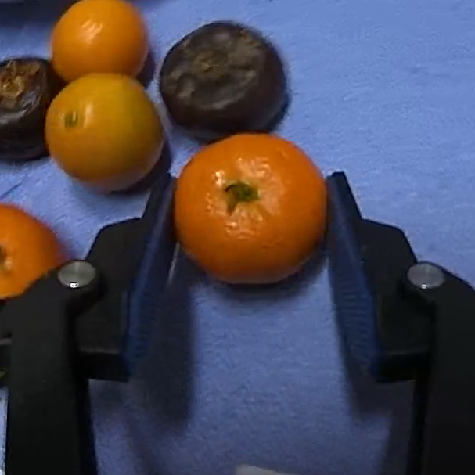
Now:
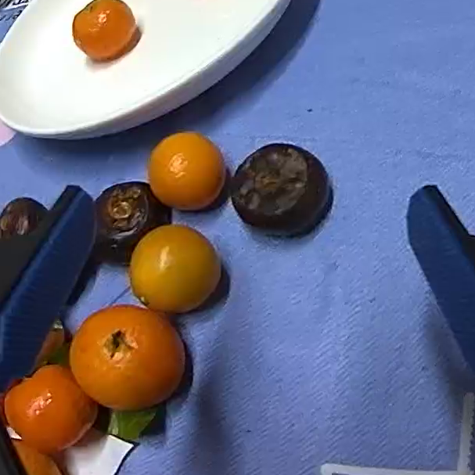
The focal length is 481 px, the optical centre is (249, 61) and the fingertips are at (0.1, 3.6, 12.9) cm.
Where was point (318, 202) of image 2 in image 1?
[274, 102]
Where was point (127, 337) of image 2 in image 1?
[7, 258]
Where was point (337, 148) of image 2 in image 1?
[306, 45]
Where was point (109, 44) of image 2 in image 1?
out of view
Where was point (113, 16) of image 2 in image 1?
out of view
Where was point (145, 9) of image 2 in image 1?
out of view
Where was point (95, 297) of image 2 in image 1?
out of view
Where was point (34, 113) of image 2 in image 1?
out of view
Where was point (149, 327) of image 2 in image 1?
[29, 245]
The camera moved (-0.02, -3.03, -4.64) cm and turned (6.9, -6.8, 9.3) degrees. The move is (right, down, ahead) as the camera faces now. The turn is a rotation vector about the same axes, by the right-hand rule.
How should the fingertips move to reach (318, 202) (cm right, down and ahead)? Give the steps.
Match in image 1: (274, 102)
Lens distortion: too large to triangulate
Depth ≈ 18.8 cm
Right of the camera ≈ 2.8 cm
Down from the camera ≈ 5.7 cm
Offset = (right, down, depth) - fingertips = (2.8, 5.7, 18.8) - (0.1, 3.6, 12.9) = (2.7, 2.1, 5.9) cm
Would the fingertips close on that exact spot? no
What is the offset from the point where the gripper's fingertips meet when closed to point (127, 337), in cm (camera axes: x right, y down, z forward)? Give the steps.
Match in image 1: (7, 258)
Lens distortion: too large to triangulate
Depth ≈ 14.9 cm
Right of the camera ≈ -4.4 cm
Down from the camera ≈ 10.0 cm
Offset = (right, down, depth) - fingertips = (-4.4, 10.0, 14.9) - (0.1, 3.6, 12.9) = (-4.5, 6.4, 2.0) cm
Would the fingertips close on that exact spot? no
